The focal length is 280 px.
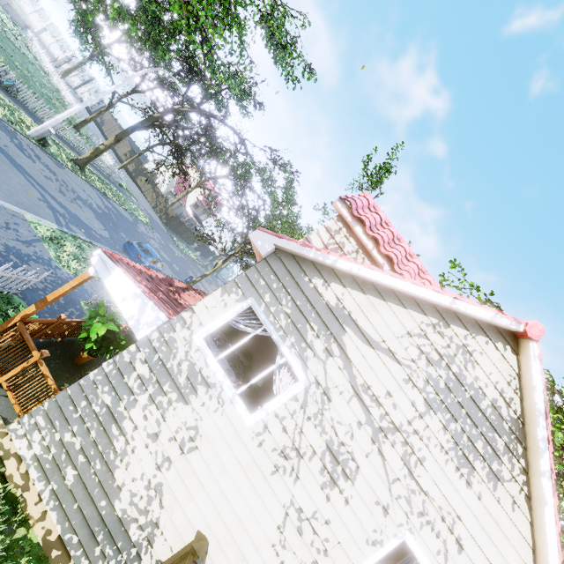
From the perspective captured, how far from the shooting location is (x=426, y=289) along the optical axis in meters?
5.37

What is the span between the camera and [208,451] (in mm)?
5188

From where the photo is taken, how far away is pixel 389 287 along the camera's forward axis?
5.60 m

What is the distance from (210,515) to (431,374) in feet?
15.8

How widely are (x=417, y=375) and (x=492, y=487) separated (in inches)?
90.8

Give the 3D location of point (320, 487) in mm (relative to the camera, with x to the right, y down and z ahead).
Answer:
(696, 3734, 5117)

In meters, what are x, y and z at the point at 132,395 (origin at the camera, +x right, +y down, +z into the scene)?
(-2.82, 2.14, 5.33)

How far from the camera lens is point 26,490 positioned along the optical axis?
5.09 m

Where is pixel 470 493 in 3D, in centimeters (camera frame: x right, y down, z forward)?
(341, 384, 511)

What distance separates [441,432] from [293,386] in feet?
9.37

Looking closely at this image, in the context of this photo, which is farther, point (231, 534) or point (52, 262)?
point (52, 262)

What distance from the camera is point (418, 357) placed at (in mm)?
5449

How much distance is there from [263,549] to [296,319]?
13.3 feet

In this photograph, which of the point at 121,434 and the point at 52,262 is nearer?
the point at 121,434

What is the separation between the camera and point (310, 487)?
5105 millimetres

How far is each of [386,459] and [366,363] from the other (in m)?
1.74

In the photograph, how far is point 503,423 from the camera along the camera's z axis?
5.29 metres

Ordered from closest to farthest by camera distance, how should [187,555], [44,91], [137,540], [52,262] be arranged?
[187,555] < [137,540] < [52,262] < [44,91]

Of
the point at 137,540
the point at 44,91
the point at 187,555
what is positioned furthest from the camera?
the point at 44,91

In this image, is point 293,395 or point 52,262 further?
point 52,262

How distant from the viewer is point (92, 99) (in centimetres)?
1608

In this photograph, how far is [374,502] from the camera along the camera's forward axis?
508 centimetres

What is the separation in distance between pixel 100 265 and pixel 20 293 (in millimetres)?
4646
